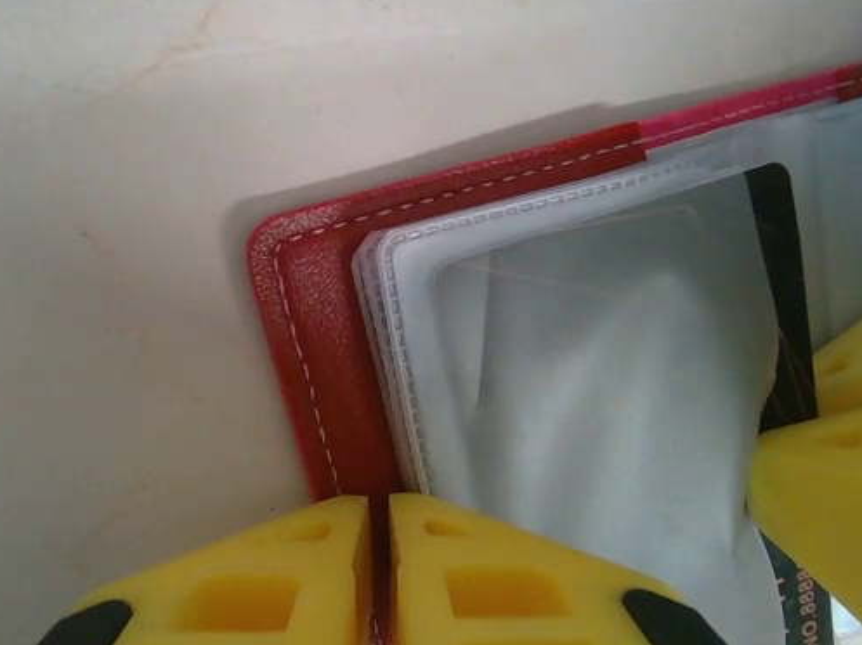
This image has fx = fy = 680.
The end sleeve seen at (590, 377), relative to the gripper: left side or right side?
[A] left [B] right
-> [B] right
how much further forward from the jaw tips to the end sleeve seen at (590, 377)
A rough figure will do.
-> 1cm
